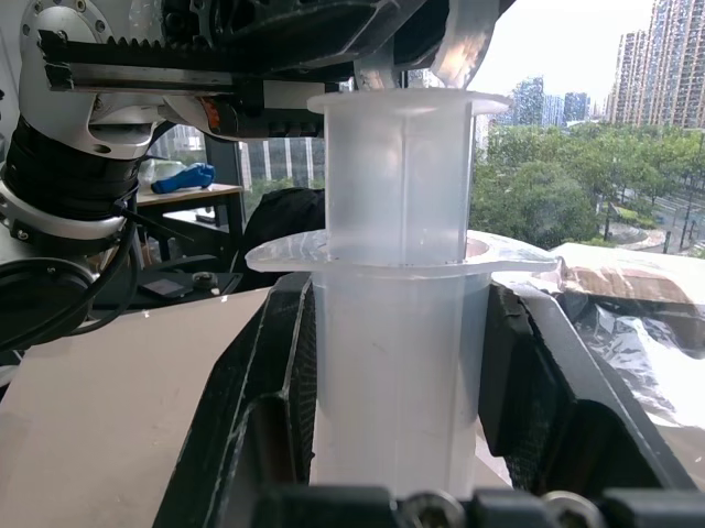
Let me check the distance from pixel column 616, row 377 to pixel column 21, row 143. Use cm.

It comes to 26.3 cm.

How much more distant from the viewpoint is pixel column 36, row 300 than pixel column 72, row 127 (cm)?

That's about 4.2 cm.

How much extra depth does pixel column 45, row 176 have over pixel column 351, row 112 (cm)?

Around 14.8 cm deeper.

Now find how far pixel column 72, row 127 is from pixel column 351, row 112. Use cm.

Straight line: 19.0 cm.

What depth would a depth sensor at the camera report for pixel column 616, row 377 (cm)?

Estimated at 6.1 cm.

Depth of pixel column 21, row 143 from the viewer (cm)?

The camera is 21.4 cm from pixel column 21, row 143.

